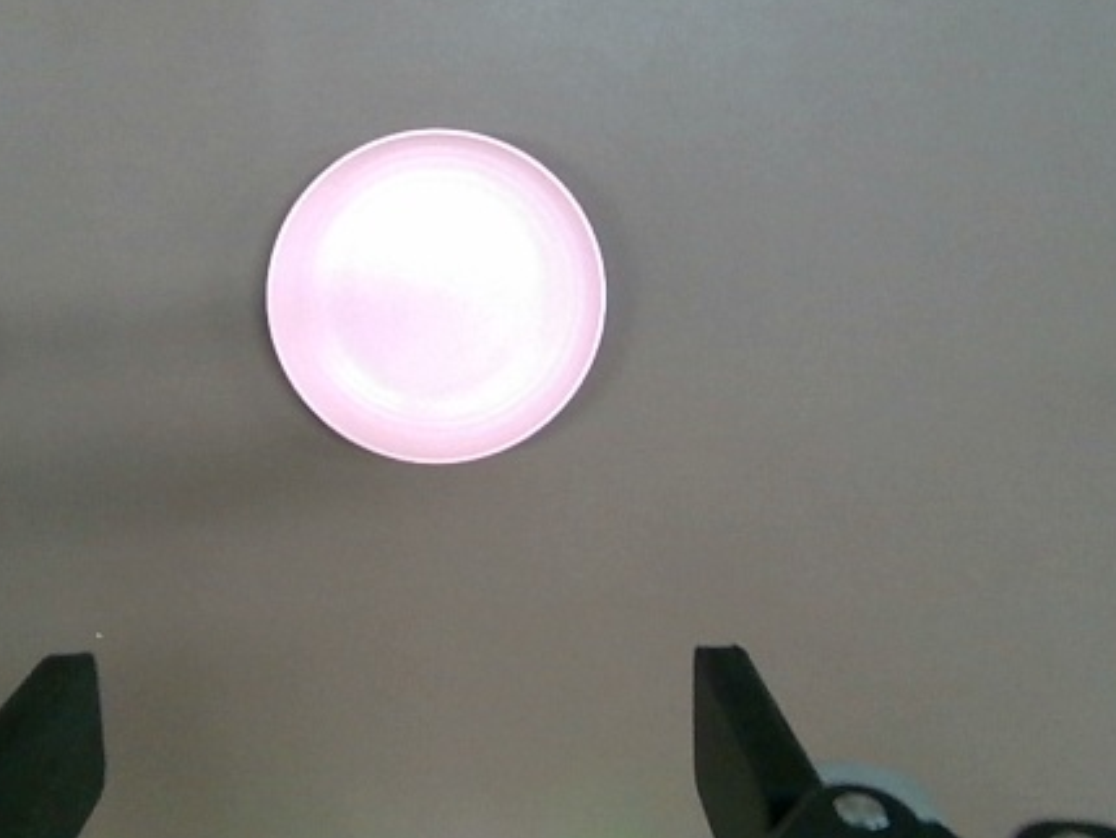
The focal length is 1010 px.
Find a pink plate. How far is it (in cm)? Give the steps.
Location: (435, 300)
Edges: (266, 296), (607, 296)
Size in the image = 607 − 266 = 341 px
True size ≈ 19.8 cm
Depth = focal length × true size / size in the image = 1010 × 19.8 / 341 = 58.6 cm
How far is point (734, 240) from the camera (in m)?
0.605
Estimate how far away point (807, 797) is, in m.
0.110
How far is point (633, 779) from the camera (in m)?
0.664
